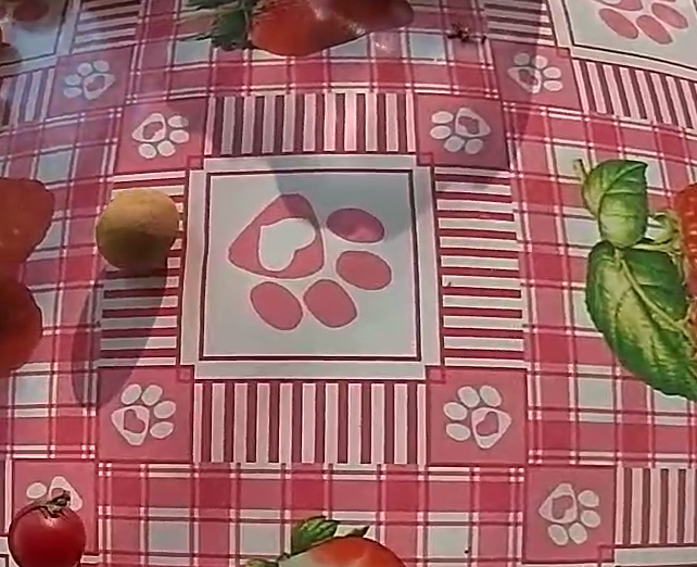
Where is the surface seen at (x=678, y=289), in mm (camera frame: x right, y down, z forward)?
(110, -4, 206)

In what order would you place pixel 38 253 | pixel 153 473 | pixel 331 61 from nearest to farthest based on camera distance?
pixel 153 473
pixel 38 253
pixel 331 61

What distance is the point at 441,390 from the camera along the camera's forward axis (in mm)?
194

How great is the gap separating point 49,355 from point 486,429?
13.7cm

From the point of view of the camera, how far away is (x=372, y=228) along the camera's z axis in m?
0.21

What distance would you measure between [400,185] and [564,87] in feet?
0.25

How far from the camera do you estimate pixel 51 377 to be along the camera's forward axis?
7.62 inches

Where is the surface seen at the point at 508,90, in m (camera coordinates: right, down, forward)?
(0.056, -0.071, 0.227)

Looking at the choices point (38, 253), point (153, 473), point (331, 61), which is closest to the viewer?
point (153, 473)

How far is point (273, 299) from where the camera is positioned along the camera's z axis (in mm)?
202

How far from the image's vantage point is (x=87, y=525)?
0.588 feet

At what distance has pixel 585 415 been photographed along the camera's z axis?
19.2cm

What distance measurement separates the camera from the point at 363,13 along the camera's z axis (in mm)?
237

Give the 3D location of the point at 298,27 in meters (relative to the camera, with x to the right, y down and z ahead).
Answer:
(-0.016, -0.096, 0.234)

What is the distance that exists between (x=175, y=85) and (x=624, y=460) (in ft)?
0.63

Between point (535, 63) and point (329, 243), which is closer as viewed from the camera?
point (329, 243)

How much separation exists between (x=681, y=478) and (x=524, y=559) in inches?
2.32

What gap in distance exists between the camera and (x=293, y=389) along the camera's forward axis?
19.4 cm

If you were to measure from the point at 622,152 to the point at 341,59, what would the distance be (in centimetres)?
10.2

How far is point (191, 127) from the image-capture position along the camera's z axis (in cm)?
22.0

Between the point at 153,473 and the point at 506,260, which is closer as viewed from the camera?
the point at 153,473

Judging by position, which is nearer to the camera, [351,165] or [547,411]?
[547,411]

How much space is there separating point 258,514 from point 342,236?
0.290 ft
